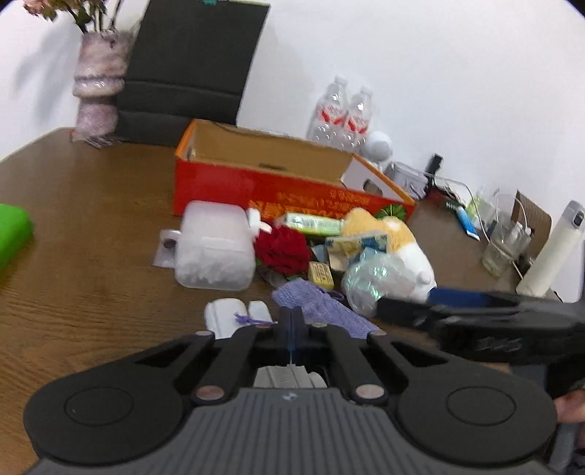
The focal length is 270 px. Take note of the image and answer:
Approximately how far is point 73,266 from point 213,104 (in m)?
0.40

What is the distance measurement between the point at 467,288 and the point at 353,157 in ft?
1.12

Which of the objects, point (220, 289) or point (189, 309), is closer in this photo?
point (189, 309)

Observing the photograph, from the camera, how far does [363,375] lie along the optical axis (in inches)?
2.63

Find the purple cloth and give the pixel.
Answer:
[322,310]

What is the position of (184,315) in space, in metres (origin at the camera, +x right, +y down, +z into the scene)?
(-0.082, 0.052, 0.194)

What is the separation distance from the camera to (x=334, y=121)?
0.58 m

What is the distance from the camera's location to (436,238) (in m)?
0.49

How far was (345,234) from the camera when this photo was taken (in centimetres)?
29.4

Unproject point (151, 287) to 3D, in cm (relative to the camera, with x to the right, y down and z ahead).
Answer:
(-11.7, 3.4, 20.5)

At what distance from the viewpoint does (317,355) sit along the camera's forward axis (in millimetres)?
96

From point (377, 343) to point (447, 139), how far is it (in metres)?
0.83

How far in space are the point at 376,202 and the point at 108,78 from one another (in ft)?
1.84

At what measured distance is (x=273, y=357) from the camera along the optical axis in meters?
0.09

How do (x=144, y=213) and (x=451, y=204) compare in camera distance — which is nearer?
(x=144, y=213)

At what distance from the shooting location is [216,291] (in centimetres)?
22.5

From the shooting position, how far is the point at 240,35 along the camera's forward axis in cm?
39.2

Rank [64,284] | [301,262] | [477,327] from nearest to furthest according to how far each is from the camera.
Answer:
[477,327]
[64,284]
[301,262]
